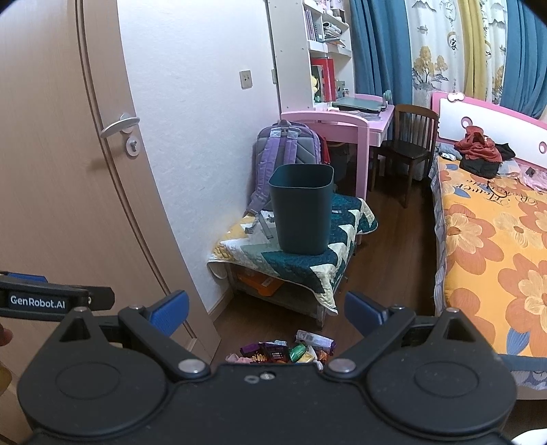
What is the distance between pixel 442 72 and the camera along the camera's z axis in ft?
4.680

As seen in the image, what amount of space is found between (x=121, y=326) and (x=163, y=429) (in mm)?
55

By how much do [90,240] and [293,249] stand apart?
688 millimetres

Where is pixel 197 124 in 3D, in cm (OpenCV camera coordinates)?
(-26.5, -39.9, 85.1)

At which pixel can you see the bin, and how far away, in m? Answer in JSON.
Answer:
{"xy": [301, 208], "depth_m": 0.828}

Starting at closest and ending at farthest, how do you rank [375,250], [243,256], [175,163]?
1. [175,163]
2. [243,256]
3. [375,250]

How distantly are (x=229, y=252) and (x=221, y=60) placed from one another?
0.809m

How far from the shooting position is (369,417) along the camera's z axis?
39mm

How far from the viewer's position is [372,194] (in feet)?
6.549

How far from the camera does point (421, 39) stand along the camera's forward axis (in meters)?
1.324

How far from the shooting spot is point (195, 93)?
0.798m

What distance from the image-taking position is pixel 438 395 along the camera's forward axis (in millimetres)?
39

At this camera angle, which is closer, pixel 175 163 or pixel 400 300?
pixel 175 163

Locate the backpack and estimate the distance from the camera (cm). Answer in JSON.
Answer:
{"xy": [283, 150], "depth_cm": 109.2}

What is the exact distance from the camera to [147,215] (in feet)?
2.053

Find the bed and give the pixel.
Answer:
[495,257]

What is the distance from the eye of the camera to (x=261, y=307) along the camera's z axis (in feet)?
4.096

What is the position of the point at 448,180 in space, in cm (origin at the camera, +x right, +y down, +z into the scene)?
(111.5, -33.1, 127.7)

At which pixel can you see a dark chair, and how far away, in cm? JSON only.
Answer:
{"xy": [406, 144], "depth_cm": 179.6}

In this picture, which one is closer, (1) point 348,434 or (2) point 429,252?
(1) point 348,434

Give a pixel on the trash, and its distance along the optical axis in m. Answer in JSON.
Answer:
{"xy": [284, 350], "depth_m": 0.879}

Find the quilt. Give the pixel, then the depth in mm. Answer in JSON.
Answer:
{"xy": [307, 259], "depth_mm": 928}

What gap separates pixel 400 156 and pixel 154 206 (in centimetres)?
166.8
